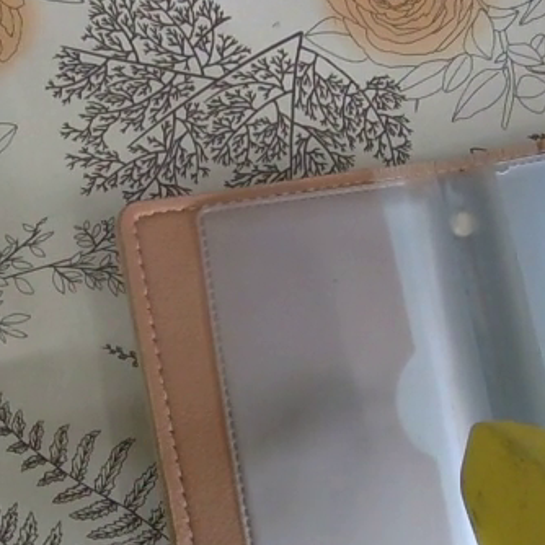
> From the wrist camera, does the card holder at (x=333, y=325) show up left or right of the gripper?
right
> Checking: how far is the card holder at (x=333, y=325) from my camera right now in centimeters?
approximately 13.4 centimeters
